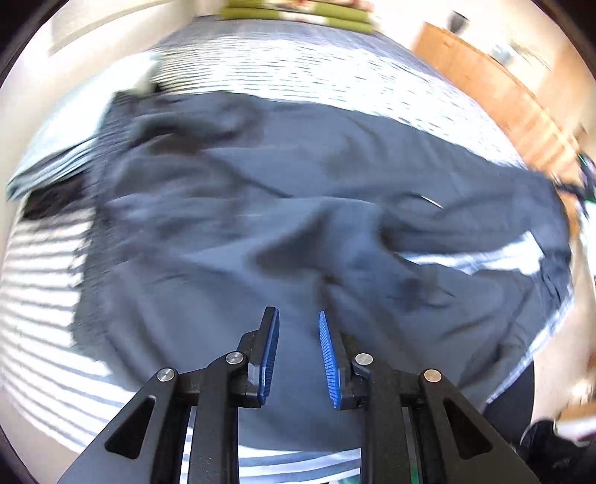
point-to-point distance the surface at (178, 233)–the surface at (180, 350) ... 9.6 cm
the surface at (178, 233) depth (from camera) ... 17.6 cm
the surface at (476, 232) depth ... 27.0 cm
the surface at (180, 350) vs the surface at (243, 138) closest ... the surface at (180, 350)
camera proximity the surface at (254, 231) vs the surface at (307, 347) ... the surface at (307, 347)
